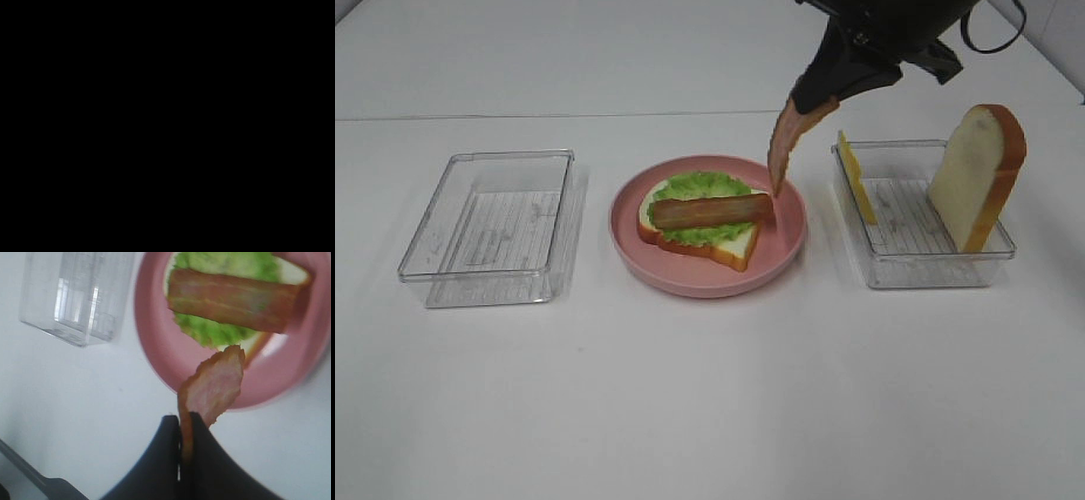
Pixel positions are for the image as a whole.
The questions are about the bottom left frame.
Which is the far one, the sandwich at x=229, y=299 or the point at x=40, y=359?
the point at x=40, y=359

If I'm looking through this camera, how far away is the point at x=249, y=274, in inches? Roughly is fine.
10 in

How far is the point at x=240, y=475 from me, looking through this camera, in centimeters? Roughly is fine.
8 cm

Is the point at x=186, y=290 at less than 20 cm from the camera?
no

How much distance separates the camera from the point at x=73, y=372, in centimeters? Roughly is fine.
44 cm

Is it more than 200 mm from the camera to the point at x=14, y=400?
yes

